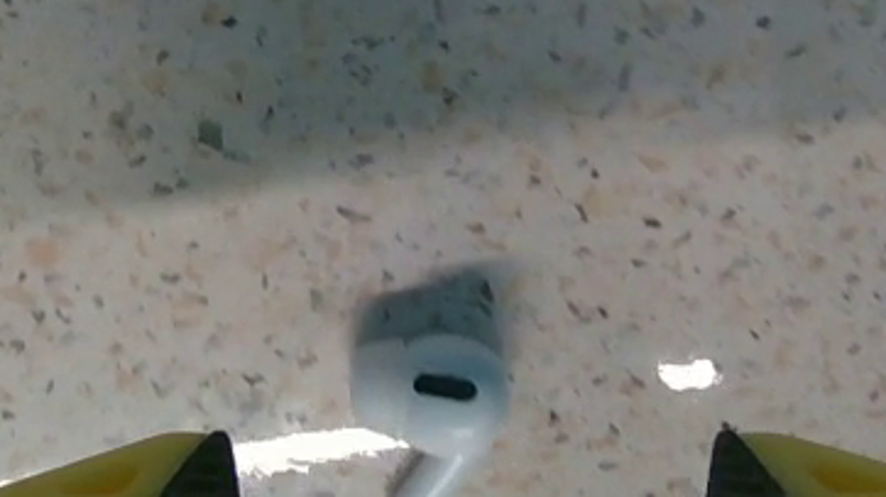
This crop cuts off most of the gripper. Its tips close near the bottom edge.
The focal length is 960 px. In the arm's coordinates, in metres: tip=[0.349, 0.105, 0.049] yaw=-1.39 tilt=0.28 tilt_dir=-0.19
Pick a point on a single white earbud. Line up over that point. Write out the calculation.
Single white earbud: at (434, 385)
Going straight down, the gripper lands at: (447, 362)
Gap right in the picture ≈ -0.002 m
Gap up in the picture ≈ -0.003 m
Picture right, in the arm's axes = (cos(yaw), sin(yaw)) = (cos(-1.39), sin(-1.39)) = (0.180, -0.984)
Picture up, in the arm's axes = (-sin(yaw), cos(yaw)) = (0.984, 0.180)
Move = gap right × picture right + gap up × picture up = -0.002 × (0.180, -0.984) + (-0.003) × (0.984, 0.180) = (-0.003, 0.001) m
Target = tip + move = (0.349, 0.105) + (-0.003, 0.001) = (0.346, 0.106) m
Length of the move = √((-0.003)² + 0.001²) = 0.003 m
Already lined up (within 0.02 m)? 0.003 < 0.02, so yes
